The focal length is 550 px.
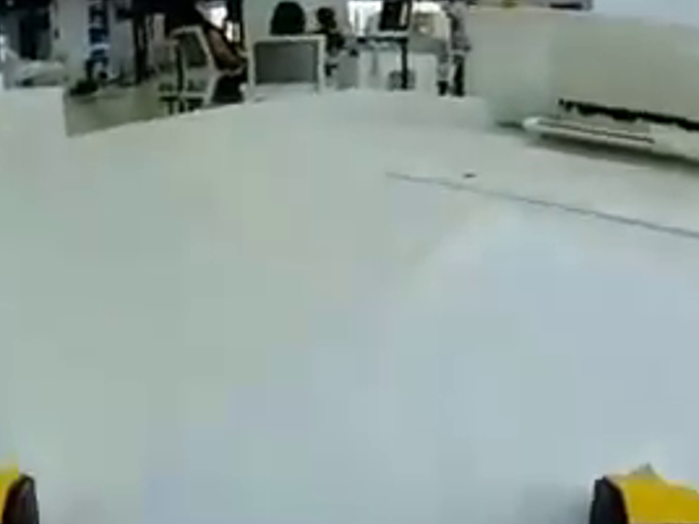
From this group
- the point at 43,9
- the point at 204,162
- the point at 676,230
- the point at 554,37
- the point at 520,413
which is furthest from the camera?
the point at 43,9

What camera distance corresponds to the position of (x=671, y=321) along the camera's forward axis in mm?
200

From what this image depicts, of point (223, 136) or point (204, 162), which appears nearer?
point (204, 162)

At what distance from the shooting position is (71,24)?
4.628 metres

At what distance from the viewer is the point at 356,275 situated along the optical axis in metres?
0.246

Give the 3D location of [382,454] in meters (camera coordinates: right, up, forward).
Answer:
(0.009, -0.051, 0.139)

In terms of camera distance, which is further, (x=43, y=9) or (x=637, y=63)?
(x=43, y=9)

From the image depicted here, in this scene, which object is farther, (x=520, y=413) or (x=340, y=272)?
(x=340, y=272)

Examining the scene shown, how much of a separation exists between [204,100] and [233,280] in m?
3.532

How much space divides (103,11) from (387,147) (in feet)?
17.753

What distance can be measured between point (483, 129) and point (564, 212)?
1.064 feet

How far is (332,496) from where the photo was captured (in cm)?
12.5

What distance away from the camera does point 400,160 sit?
0.466 m

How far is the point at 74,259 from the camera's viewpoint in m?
0.258

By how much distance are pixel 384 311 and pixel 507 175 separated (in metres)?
0.249

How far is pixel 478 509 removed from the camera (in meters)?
0.120

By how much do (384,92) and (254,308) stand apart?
2.822 ft

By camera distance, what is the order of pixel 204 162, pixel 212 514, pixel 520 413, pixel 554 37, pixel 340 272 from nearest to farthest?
pixel 212 514 → pixel 520 413 → pixel 340 272 → pixel 204 162 → pixel 554 37

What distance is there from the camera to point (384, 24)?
3.392m

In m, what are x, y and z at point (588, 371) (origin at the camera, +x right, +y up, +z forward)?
(0.081, -0.038, 0.172)

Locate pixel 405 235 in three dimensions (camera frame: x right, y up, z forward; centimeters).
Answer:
(3.0, 1.4, 29.3)

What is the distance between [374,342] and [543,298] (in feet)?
0.263

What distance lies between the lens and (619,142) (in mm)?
498
